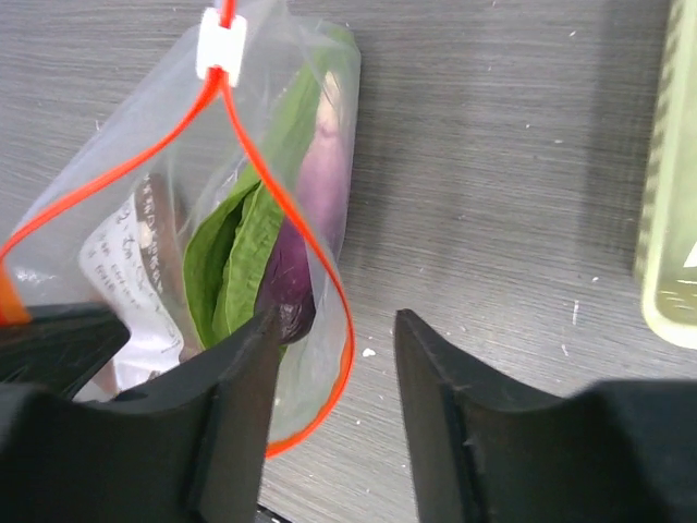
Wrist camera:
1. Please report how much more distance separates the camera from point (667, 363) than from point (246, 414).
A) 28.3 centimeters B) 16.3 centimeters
B) 16.3 centimeters
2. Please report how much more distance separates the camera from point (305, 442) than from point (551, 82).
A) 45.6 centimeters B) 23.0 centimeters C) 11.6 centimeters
C) 11.6 centimeters
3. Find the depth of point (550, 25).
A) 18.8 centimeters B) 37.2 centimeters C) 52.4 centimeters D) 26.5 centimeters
D) 26.5 centimeters
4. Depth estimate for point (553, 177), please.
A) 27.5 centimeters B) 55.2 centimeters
A) 27.5 centimeters
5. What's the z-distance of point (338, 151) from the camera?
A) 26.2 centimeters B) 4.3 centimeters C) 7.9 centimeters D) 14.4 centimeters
A) 26.2 centimeters
